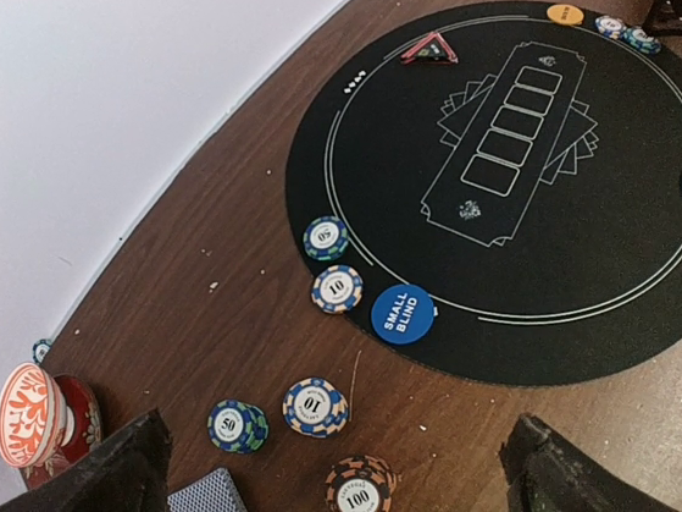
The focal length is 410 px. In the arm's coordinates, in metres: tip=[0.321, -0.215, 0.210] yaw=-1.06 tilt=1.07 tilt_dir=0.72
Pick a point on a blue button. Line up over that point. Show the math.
Blue button: pixel (403, 310)
Spot straight below the gripper: (436, 464)
Error right in the picture: about -0.015 m
Error up in the picture: about 0.116 m
Picture right, in the arm's axes = (cos(yaw), sin(yaw)) = (cos(-1.06), sin(-1.06)) = (0.489, -0.872)
Picture up, in the arm's axes = (-sin(yaw), cos(yaw)) = (0.872, 0.489)
Move = error right * picture right + error up * picture up = -0.015 * (0.489, -0.872) + 0.116 * (0.872, 0.489) = (0.094, 0.070) m
Goal = tip + move = (0.321, -0.215) + (0.094, 0.070) = (0.415, -0.145) m
Distance to move = sqrt(0.094^2 + 0.070^2) = 0.117 m
Lined up before the move (within 0.02 m)? 0.117 >= 0.02, so no
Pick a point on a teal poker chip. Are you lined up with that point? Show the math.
Teal poker chip: pixel (325, 237)
Spot straight below the gripper: (436, 464)
Error right in the picture: about -0.077 m
Error up in the picture: about 0.191 m
Picture right, in the arm's axes = (cos(yaw), sin(yaw)) = (cos(-1.06), sin(-1.06)) = (0.489, -0.872)
Picture up, in the arm's axes = (-sin(yaw), cos(yaw)) = (0.872, 0.489)
Move = error right * picture right + error up * picture up = -0.077 * (0.489, -0.872) + 0.191 * (0.872, 0.489) = (0.129, 0.161) m
Goal = tip + move = (0.321, -0.215) + (0.129, 0.161) = (0.450, -0.054) m
Distance to move = sqrt(0.129^2 + 0.161^2) = 0.206 m
Lined up (within 0.02 m)? 0.206 >= 0.02, so no
